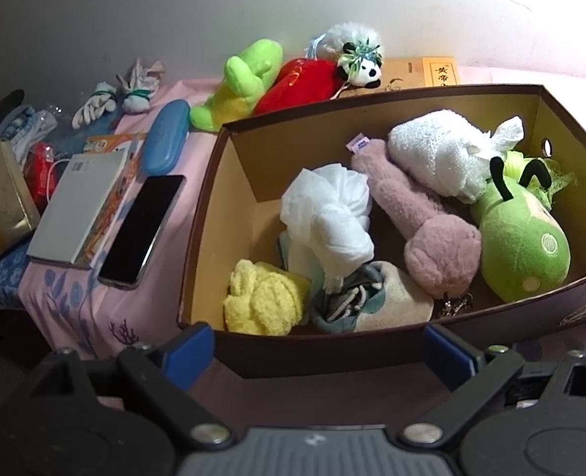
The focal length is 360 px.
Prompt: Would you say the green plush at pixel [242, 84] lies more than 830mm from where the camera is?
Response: No

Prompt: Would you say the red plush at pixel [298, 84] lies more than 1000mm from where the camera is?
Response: No

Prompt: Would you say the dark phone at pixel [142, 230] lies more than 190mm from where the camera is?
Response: Yes

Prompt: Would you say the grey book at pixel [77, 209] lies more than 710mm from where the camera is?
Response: No

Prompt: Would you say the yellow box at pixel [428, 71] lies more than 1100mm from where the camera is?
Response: No

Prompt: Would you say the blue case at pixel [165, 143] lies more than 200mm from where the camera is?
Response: Yes

